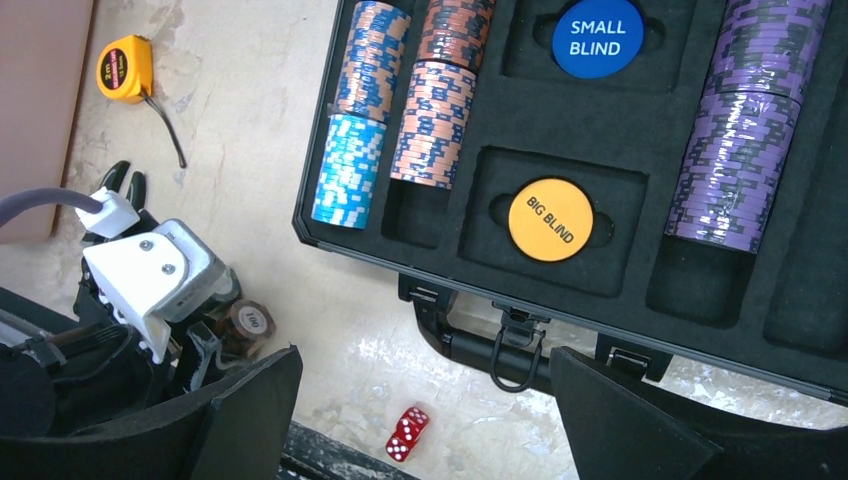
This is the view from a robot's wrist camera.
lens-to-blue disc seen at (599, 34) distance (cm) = 24.2
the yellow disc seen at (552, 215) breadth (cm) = 4.7
